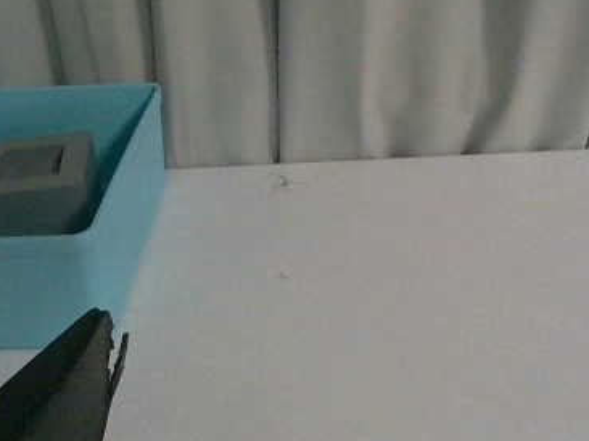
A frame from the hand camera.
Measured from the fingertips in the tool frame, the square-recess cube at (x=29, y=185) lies 209 millimeters left, 183 millimeters down and 336 millimeters forward.
